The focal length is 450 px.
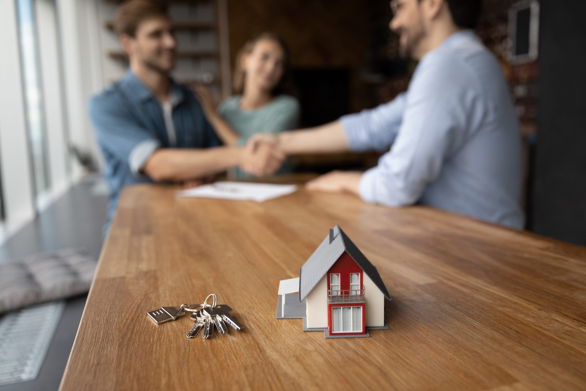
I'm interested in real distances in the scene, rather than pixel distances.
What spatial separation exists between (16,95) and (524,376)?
470 centimetres

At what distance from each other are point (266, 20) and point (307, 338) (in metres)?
6.36

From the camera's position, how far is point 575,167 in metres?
2.39

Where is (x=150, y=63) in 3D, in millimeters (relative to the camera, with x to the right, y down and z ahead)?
(-666, -618, 2115)

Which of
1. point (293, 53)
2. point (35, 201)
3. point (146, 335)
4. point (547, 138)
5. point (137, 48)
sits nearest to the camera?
point (146, 335)

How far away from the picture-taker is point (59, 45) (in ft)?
21.1

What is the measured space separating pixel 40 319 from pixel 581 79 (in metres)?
2.66

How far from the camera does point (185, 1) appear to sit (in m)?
6.38

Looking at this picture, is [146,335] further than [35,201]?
No

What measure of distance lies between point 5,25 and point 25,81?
0.49m

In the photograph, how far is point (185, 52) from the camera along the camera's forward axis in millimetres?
6449

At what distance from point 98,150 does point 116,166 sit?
18.5 ft

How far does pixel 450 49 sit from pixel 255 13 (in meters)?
5.53

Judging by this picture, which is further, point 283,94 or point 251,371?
point 283,94

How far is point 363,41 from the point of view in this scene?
22.6 ft

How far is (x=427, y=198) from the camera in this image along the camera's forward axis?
136 cm

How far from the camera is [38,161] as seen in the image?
17.3ft

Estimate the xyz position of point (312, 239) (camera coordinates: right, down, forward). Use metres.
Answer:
(0.04, 0.09, 0.94)

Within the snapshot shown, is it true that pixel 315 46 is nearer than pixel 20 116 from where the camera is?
No

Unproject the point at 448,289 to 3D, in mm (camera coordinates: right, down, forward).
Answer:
(222, 135, 648)

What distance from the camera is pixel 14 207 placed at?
3.94 meters

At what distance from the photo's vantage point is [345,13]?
674 centimetres

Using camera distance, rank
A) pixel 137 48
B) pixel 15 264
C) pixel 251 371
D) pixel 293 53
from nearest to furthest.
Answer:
1. pixel 251 371
2. pixel 15 264
3. pixel 137 48
4. pixel 293 53
